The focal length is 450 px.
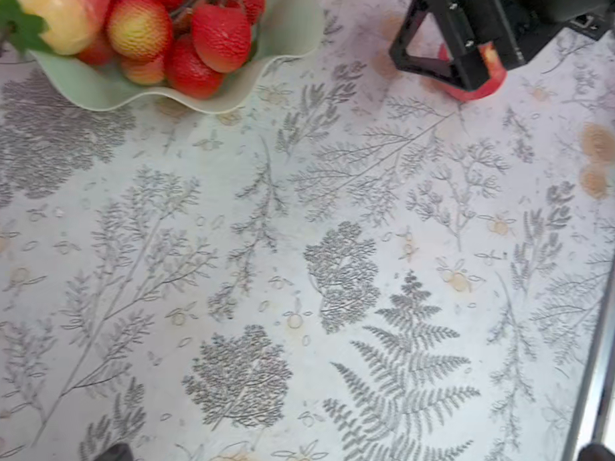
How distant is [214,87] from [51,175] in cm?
11.8

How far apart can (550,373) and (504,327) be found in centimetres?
4.3

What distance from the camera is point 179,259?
0.307 meters

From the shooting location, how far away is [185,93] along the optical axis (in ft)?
1.022

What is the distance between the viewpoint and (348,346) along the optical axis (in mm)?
297

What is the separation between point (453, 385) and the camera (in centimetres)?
29.5

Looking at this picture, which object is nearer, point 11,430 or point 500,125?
point 11,430

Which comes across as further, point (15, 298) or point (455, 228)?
point (455, 228)

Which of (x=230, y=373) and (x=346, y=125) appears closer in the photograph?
(x=230, y=373)

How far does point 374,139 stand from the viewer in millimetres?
349

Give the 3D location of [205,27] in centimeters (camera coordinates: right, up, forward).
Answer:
(-6.2, 11.8, 28.3)

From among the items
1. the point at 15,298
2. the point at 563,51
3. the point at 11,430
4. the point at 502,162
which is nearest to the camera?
the point at 11,430

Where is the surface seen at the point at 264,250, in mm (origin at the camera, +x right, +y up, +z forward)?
(-27, -12, 313)

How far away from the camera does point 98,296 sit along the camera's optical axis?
0.296 meters

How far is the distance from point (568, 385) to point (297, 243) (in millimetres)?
212

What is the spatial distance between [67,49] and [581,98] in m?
0.405

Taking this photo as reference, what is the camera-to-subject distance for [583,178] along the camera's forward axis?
355mm

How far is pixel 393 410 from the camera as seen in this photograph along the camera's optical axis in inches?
11.29

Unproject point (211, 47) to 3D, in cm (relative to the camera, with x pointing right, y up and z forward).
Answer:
(-5.8, 10.8, 28.6)

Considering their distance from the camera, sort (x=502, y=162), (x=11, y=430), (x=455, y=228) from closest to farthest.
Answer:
(x=11, y=430) < (x=455, y=228) < (x=502, y=162)

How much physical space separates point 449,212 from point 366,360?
12.2cm

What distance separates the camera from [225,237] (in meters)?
0.314

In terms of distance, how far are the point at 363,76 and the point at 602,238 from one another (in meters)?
0.233
